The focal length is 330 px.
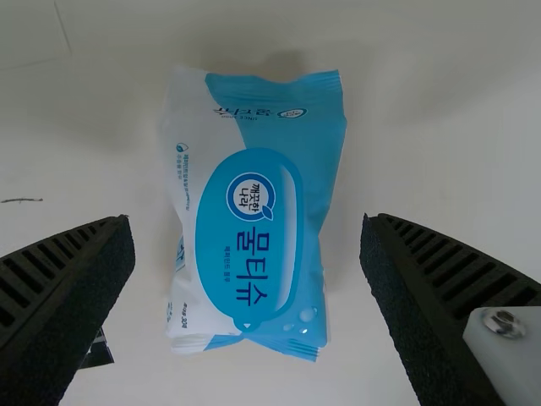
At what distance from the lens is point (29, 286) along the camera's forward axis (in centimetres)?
7.9

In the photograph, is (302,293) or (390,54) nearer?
(302,293)

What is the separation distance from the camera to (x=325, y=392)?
229 mm

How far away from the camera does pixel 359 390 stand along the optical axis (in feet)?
0.754

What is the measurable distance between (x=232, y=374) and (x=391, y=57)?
0.723 feet

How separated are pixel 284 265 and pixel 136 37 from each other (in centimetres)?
14.0

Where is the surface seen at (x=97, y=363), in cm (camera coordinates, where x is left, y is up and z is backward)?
(11.5, -10.6, -21.7)

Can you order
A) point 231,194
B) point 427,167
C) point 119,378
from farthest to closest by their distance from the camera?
point 119,378 > point 427,167 > point 231,194

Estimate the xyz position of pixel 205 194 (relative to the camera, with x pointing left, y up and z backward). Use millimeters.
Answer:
(27, 3, -138)

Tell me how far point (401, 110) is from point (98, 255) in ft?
0.551

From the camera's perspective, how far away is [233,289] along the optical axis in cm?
14.5

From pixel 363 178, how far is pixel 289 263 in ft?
0.263

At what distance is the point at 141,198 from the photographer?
7.62 inches

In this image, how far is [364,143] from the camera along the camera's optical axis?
0.623ft

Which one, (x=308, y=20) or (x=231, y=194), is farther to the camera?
(x=308, y=20)

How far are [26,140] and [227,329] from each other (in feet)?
0.499

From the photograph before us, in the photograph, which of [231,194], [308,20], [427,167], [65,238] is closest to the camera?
[65,238]

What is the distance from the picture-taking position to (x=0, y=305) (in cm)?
6.9

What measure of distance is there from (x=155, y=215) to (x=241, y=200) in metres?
0.082

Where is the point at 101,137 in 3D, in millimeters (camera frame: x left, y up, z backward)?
(95, 36, -185)

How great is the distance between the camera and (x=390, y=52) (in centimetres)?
17.9

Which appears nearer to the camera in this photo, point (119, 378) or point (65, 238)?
point (65, 238)

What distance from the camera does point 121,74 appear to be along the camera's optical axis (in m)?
0.177
